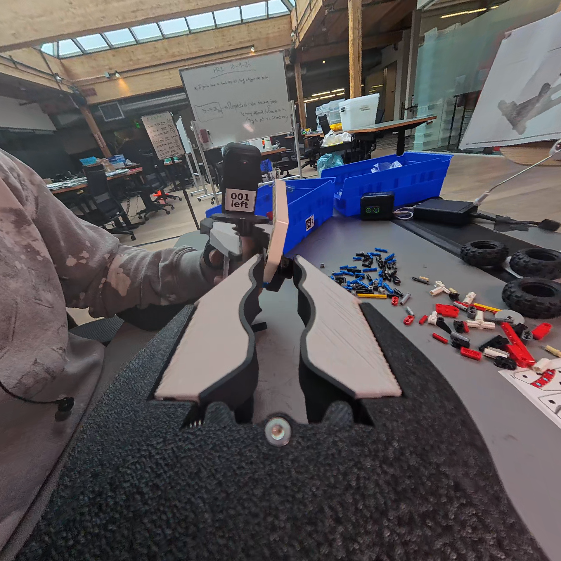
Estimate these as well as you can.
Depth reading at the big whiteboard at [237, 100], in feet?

6.9 ft

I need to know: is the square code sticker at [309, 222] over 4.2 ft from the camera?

no

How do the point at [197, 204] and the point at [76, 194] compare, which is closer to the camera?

the point at [76, 194]

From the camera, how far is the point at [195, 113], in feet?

6.9 ft

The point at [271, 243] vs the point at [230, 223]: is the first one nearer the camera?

yes

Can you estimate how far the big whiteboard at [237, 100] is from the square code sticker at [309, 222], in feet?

7.1 ft

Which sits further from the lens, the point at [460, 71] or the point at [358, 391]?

the point at [460, 71]

